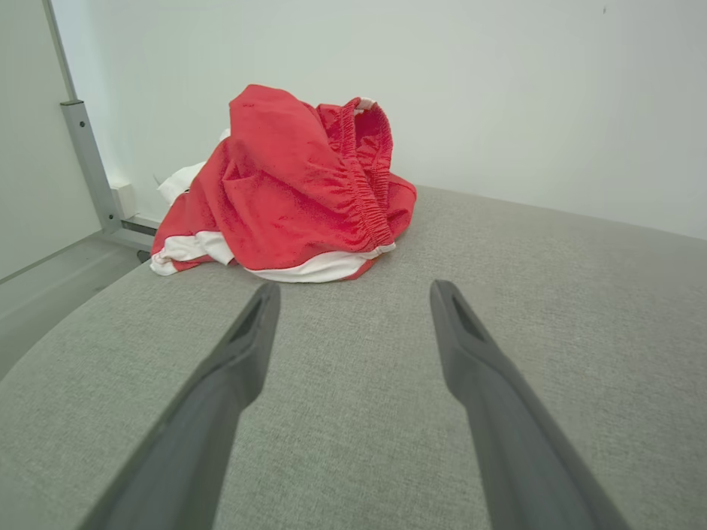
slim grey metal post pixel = <88, 162>
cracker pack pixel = no cracker pack visible
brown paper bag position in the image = not in this picture
